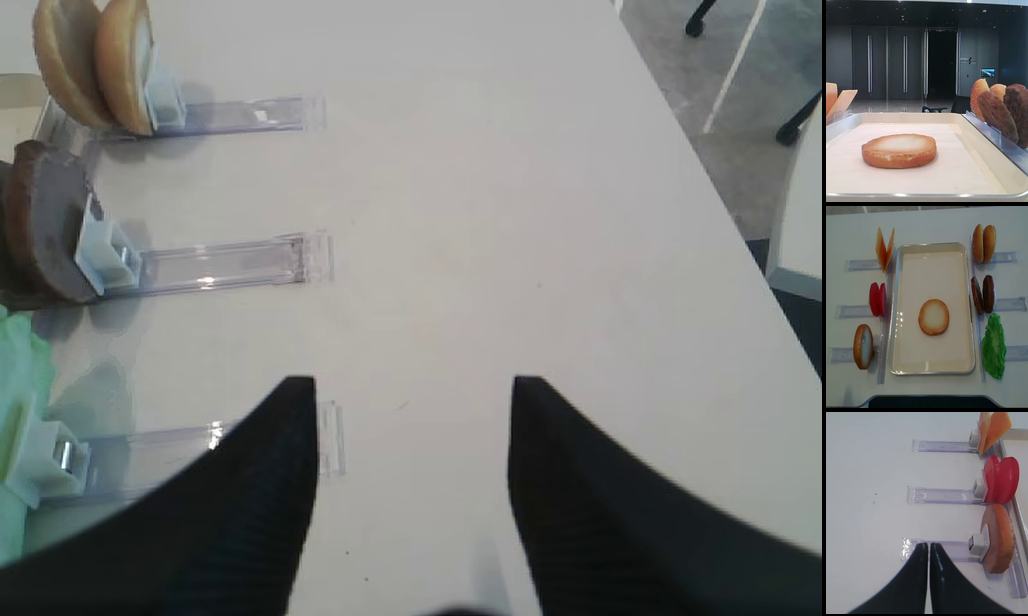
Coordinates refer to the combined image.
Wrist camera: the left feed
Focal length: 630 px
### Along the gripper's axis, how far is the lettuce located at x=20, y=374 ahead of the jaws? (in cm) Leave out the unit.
15.2

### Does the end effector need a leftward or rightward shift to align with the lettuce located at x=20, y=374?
left

